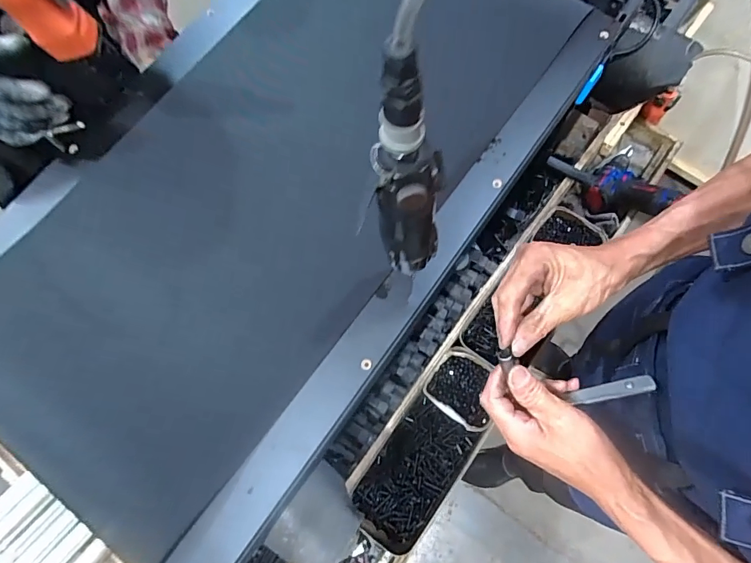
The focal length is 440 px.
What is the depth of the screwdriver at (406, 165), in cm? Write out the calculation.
Opposite edges: (391, 54), (412, 274)
Real size across the line of sight: about 15.4 cm
Size in pixels = sqrt((412 - 391)^2 + (274 - 54)^2) = 221 px
Distance from the camera = focal length * real size / size in pixels = 440 * 15.4 / 221 = 30.7 cm
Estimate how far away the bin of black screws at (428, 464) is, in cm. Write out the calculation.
Opposite edges: (489, 364), (373, 539)
Real size across the line of sight: about 34.8 cm
Size in pixels = sqrt((489 - 373)^2 + (539 - 364)^2) = 210 px
Distance from the camera = focal length * real size / size in pixels = 440 * 34.8 / 210 = 72.9 cm
